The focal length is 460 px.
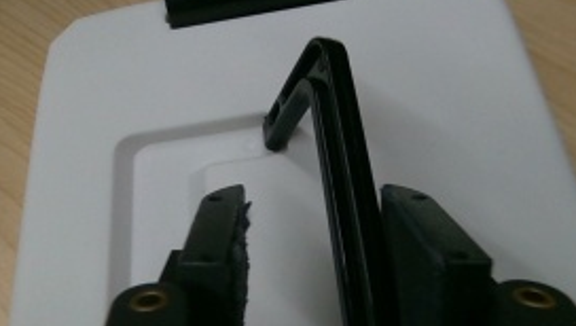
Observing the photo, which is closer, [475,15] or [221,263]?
[221,263]

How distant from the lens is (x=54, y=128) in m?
0.167

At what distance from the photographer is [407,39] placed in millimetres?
166

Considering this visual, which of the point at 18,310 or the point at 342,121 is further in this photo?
the point at 18,310

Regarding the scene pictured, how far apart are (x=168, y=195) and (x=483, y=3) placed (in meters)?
0.131

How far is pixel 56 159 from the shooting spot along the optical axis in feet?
0.531

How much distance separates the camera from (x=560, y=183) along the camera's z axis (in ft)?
0.464

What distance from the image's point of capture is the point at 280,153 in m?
0.157

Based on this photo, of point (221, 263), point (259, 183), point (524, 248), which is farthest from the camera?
point (259, 183)

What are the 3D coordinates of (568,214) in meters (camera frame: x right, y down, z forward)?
(0.083, 0.016, 0.137)

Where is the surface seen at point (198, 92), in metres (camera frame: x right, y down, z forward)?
(-0.032, -0.025, 0.166)

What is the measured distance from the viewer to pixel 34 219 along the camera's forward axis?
15.5cm

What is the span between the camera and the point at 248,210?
15.1 centimetres

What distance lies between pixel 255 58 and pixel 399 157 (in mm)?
63

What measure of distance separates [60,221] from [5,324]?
0.157 feet

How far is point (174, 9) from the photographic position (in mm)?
174

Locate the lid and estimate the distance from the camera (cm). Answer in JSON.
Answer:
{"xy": [462, 64], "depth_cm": 16.0}

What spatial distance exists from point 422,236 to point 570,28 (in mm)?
158
